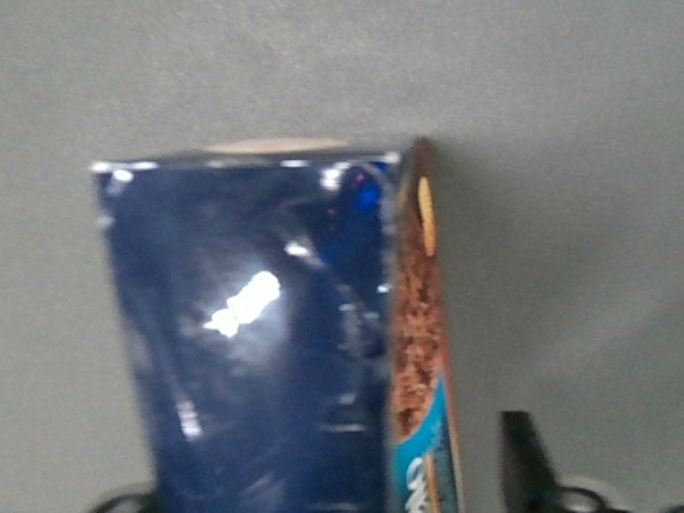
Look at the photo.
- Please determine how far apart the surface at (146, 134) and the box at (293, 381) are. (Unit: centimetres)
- Around 13.0 cm.
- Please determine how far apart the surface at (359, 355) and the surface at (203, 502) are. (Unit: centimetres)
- Around 3.4 cm.
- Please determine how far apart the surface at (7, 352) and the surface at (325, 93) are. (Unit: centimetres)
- Around 13.9 cm.
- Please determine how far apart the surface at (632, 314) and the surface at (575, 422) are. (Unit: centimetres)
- Around 3.8 cm.
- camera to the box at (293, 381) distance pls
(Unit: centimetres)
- Somewhere near 9.1 cm.
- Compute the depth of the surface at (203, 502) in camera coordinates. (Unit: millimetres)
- Close to 99 mm.
